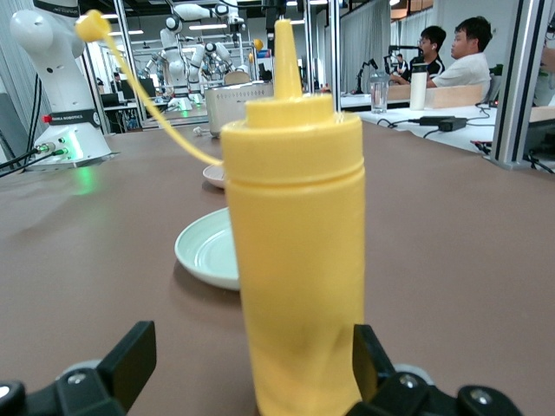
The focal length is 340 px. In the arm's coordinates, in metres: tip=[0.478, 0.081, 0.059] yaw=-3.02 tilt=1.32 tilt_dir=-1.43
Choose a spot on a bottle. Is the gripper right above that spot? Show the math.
Bottle: pixel (295, 250)
Spot straight below the gripper: (257, 331)
Offset right in the image ~ 0.022 m
Offset up in the image ~ -0.020 m, after correcting for the viewing angle (in raw pixels, the point is above the landing spot)
Image right, in the arm's axes = (cos(yaw), sin(yaw)) = (cos(-3.02), sin(-3.02)) = (-0.993, -0.121)
Image up, in the arm's axes = (-sin(yaw), cos(yaw)) = (0.121, -0.993)
Move = offset right * image right + offset up * image up = 0.022 * (-0.993, -0.121) + (-0.020) * (0.121, -0.993) = (-0.024, 0.017) m
Goal = tip + move = (0.478, 0.081) + (-0.024, 0.017) = (0.454, 0.098) m
Length of the move = sqrt((-0.024)**2 + 0.017**2) = 0.029 m
Lined up (within 0.02 m)? 0.029 >= 0.02, so no
